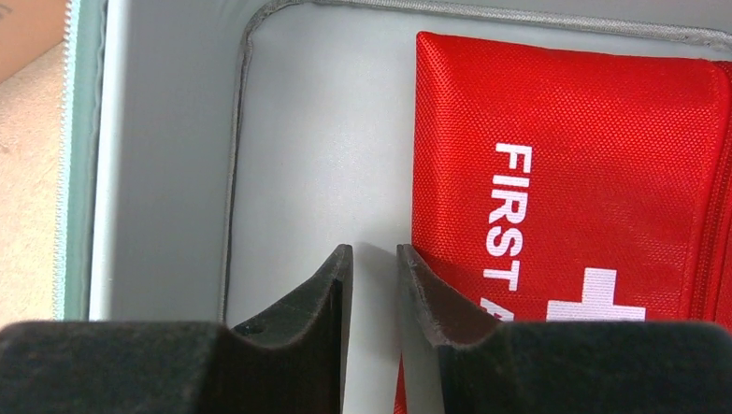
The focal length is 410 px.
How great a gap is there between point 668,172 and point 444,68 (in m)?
0.086

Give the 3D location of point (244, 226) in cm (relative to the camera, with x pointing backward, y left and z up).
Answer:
(-16.4, 4.8, -0.8)

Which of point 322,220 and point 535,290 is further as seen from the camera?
point 322,220

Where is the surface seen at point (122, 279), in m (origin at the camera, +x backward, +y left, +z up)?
(-0.096, 0.057, -0.017)

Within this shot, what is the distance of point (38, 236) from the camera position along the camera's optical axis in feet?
0.578

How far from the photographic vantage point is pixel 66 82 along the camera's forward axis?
88 mm

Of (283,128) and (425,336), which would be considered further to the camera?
(283,128)

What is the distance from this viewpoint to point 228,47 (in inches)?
5.72

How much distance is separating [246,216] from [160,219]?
0.054 meters

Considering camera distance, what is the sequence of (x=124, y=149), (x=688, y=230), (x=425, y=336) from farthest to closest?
(x=688, y=230) → (x=124, y=149) → (x=425, y=336)

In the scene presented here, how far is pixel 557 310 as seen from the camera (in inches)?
5.46

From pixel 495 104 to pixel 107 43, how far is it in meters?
0.113

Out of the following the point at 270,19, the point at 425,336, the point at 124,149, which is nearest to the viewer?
the point at 425,336

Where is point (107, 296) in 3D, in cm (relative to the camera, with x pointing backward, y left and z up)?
(-9.2, 5.8, -2.0)

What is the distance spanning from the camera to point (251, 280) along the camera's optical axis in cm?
16.4

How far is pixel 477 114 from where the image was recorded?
0.140 metres

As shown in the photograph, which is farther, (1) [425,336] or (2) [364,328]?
(2) [364,328]

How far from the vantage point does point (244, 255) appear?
16.4 centimetres

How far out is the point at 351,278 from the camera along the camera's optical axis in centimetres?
14.6

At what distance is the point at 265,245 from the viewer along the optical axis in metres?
0.164

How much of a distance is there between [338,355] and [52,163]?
0.155 m

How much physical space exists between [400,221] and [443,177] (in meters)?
0.029
